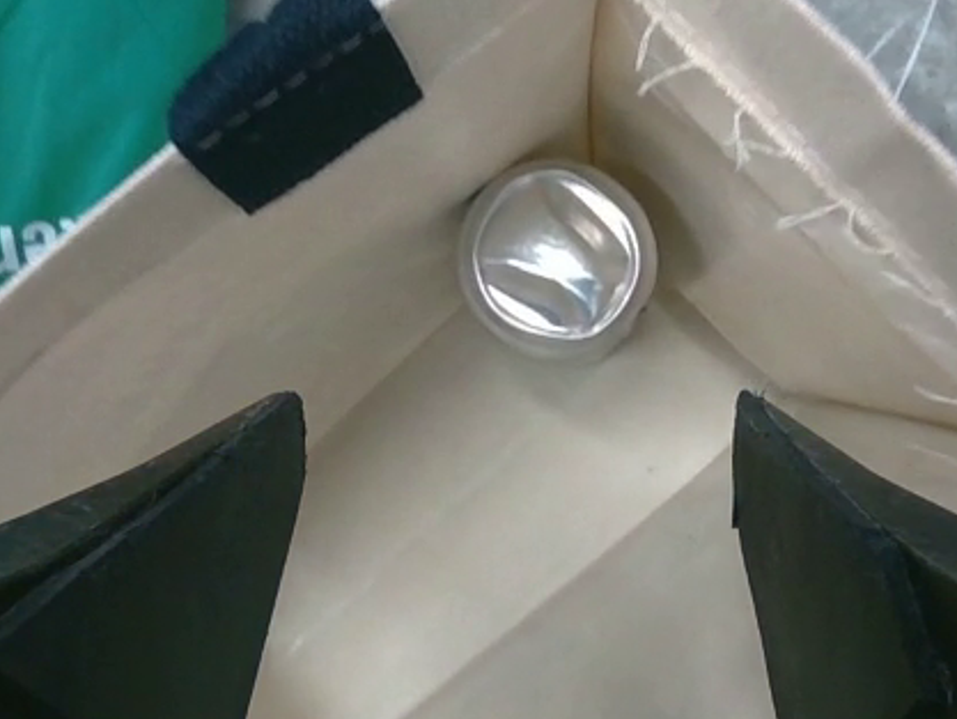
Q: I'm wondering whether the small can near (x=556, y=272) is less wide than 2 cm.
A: No.
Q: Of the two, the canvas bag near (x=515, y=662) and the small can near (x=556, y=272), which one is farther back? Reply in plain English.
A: The canvas bag sits farther back.
